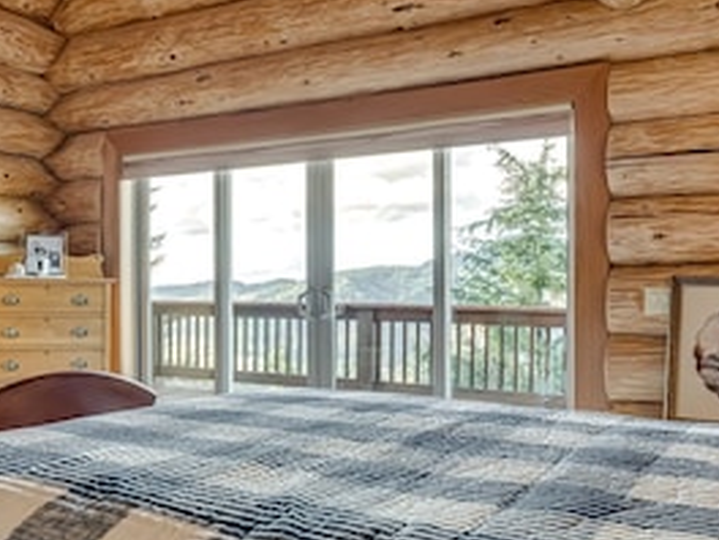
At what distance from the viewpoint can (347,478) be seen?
1.51 metres

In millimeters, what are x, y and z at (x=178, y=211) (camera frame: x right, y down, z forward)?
(-1133, -359, 5028)

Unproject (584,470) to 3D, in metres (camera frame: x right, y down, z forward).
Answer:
(0.43, 0.39, 1.63)

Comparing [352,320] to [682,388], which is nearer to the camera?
[682,388]

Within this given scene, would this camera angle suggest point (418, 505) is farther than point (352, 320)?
No

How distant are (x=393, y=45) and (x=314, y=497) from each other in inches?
123

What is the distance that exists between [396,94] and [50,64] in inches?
90.9

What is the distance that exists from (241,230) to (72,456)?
3.31 m

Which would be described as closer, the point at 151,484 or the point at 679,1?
the point at 151,484

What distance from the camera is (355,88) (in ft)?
13.9

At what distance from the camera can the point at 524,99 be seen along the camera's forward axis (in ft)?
12.6

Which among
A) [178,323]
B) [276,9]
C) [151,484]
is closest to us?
[151,484]

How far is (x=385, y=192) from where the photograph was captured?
443cm

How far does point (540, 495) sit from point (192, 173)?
377 cm

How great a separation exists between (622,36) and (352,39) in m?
1.29

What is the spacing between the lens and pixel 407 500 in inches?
53.8

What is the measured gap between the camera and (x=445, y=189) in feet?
14.0

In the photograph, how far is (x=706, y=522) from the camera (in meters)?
1.29

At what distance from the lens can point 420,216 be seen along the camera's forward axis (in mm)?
4358

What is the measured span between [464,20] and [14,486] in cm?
320

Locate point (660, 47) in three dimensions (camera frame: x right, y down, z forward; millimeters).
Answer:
(1236, -920, 3609)

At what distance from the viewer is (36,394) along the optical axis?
8.77 ft

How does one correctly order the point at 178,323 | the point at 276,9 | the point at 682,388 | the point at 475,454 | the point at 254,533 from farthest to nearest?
the point at 178,323 → the point at 276,9 → the point at 682,388 → the point at 475,454 → the point at 254,533
